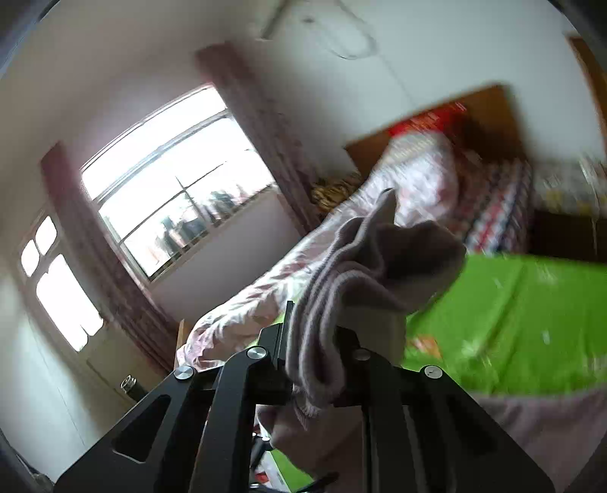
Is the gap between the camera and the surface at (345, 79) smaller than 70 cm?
No.

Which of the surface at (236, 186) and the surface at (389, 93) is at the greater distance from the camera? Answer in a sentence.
Between the surface at (236, 186) and the surface at (389, 93), the more distant from the lens is the surface at (236, 186).

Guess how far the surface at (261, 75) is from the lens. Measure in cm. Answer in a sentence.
From the lens, the surface at (261, 75) is about 195 cm away.

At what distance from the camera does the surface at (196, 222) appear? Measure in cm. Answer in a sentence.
The surface at (196, 222) is at a depth of 205 cm.

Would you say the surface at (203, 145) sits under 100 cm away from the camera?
No.

